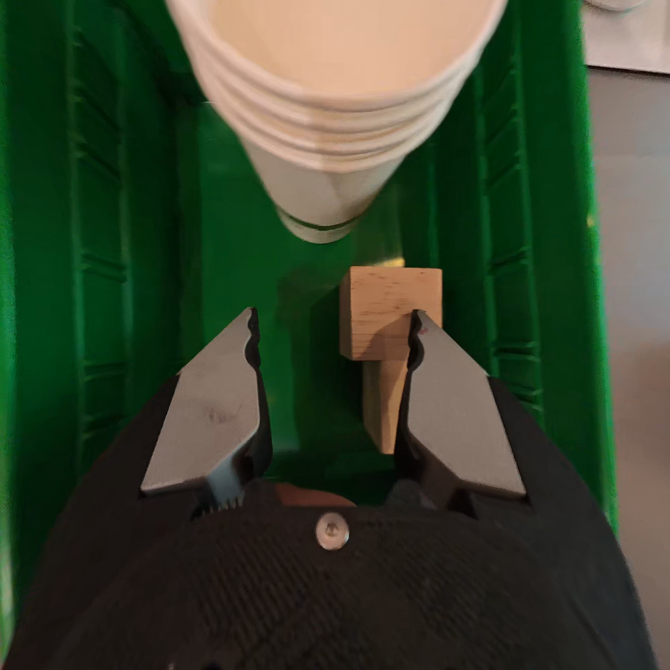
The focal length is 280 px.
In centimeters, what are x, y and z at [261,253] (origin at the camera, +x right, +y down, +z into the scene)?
(-5.1, -5.7, 19.5)

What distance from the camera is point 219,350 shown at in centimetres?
10.0

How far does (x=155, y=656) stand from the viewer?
3.7cm

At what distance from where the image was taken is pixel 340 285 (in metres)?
0.183

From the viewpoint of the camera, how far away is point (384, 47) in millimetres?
83

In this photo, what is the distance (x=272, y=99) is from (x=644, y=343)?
12.32 inches

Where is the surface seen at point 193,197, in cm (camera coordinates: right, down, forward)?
(-9.6, -9.3, 19.1)

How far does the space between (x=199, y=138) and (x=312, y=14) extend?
14.6cm

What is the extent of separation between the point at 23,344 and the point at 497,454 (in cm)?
14.5

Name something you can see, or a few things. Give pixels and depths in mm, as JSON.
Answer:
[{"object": "green bin", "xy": [109, 253], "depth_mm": 130}]

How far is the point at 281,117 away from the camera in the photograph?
0.074 m

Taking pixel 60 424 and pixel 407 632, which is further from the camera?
pixel 60 424

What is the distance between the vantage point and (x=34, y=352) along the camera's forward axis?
0.096 m

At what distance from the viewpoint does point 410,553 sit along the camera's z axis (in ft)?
0.154

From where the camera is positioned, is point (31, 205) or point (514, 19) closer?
point (31, 205)

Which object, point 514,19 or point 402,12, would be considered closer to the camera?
point 402,12

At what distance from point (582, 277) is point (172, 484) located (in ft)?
0.507

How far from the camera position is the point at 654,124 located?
232 millimetres
